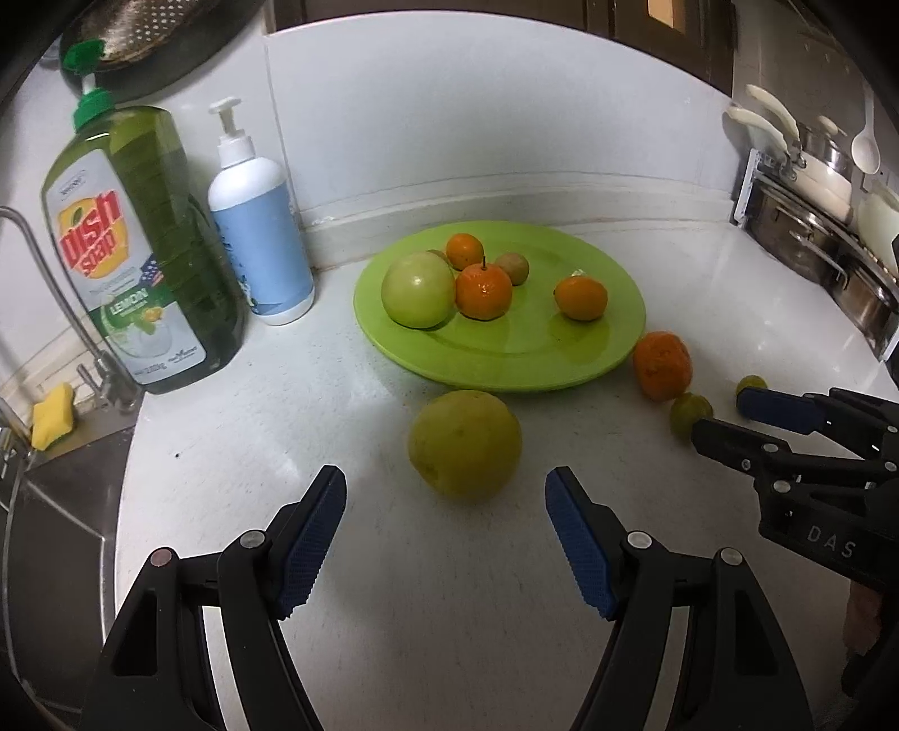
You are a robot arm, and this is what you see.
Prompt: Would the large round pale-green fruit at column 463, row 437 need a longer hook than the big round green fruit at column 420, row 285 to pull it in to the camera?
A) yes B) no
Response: B

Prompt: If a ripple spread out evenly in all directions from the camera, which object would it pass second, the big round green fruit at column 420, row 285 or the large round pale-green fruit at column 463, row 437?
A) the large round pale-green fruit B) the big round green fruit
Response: B

